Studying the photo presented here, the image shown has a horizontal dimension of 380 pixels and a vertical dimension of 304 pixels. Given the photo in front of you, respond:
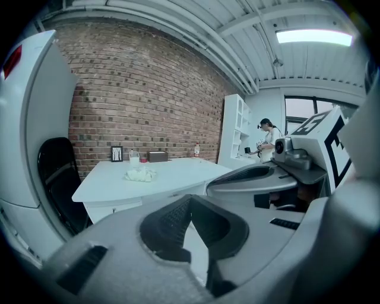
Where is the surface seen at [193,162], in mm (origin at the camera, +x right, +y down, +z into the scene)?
(35, 136, 1052)

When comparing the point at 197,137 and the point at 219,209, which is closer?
the point at 219,209

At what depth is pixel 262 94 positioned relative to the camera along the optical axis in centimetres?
182.7

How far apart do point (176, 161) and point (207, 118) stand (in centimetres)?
88.3

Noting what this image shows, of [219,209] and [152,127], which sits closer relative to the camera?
[219,209]

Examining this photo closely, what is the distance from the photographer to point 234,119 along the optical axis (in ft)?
4.634

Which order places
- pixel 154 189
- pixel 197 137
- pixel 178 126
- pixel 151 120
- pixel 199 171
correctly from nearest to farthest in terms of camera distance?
pixel 154 189
pixel 199 171
pixel 151 120
pixel 178 126
pixel 197 137

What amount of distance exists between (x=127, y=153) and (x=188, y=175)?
0.652 metres

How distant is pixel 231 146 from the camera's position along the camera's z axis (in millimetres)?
1465

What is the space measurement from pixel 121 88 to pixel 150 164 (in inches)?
31.51

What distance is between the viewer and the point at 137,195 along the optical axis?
1.212 ft

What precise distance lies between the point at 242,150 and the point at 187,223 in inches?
94.53

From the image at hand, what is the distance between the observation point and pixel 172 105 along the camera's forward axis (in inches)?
39.17

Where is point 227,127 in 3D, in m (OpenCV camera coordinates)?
(0.669, -0.413, 1.508)

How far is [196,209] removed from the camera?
0.293ft

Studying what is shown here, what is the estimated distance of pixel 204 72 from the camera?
47.35 inches

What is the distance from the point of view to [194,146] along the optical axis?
132.4cm
